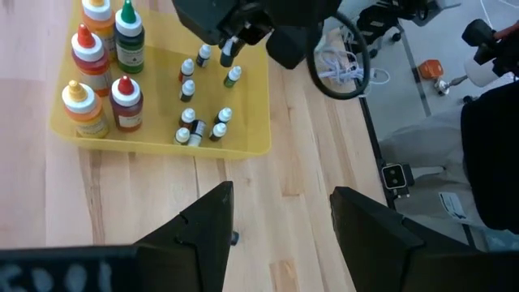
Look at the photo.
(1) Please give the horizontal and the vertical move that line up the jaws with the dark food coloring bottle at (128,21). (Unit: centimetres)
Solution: 16.1 cm to the left; 9.0 cm up
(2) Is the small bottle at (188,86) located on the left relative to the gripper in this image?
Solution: yes
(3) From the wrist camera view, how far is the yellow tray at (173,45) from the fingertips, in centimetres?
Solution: 38.0 cm
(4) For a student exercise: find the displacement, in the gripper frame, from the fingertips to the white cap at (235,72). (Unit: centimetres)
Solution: 5.2 cm to the left; 2.7 cm up; 32.1 cm forward
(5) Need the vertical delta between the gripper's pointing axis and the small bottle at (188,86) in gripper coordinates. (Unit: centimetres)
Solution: 1.2 cm up
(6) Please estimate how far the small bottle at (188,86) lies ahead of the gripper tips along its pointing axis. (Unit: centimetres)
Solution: 27.5 cm
